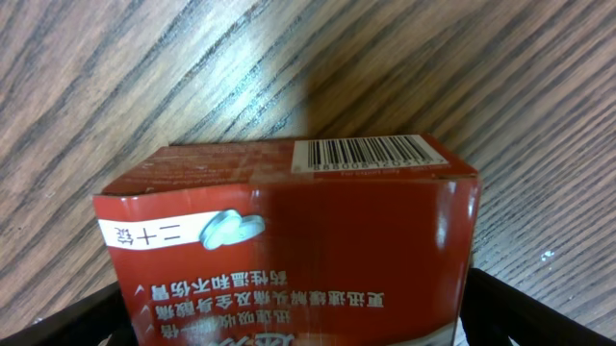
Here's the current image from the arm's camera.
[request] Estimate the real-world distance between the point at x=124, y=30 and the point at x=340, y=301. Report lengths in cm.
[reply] 8.1
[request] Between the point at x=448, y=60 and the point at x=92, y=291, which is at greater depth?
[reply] point at x=92, y=291
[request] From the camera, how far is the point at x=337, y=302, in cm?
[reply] 6.4
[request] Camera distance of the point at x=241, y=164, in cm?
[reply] 6.8
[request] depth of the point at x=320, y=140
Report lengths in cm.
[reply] 8.2
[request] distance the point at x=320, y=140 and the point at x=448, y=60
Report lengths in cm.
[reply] 3.7
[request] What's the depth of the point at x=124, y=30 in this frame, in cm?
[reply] 7.6
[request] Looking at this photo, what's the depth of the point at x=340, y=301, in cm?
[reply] 6.4
